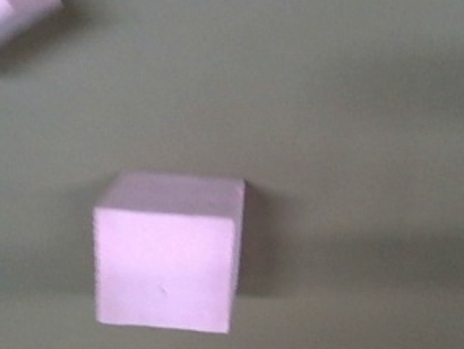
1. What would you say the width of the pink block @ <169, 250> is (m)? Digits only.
0.066
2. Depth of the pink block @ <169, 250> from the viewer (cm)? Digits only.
28.4
